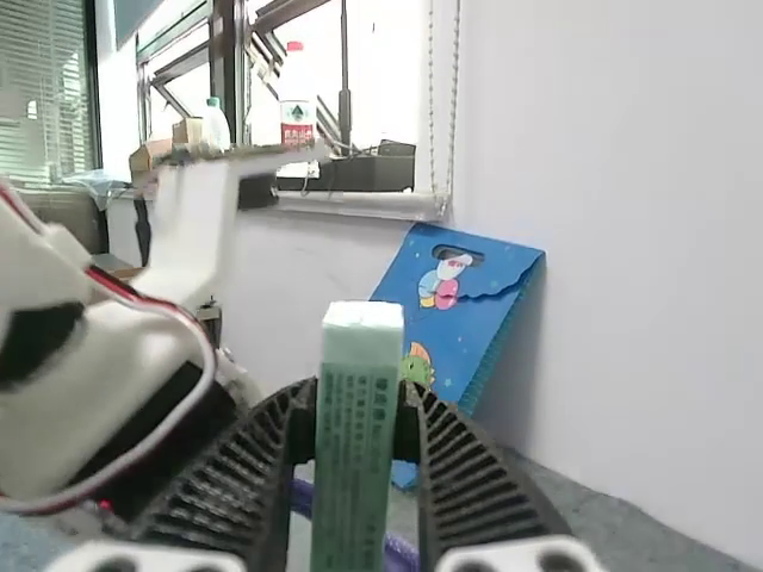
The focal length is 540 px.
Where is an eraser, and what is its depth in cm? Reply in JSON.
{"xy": [357, 356], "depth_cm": 11.0}
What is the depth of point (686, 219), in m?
0.426
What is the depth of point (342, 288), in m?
0.791
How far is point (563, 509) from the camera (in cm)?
47.3
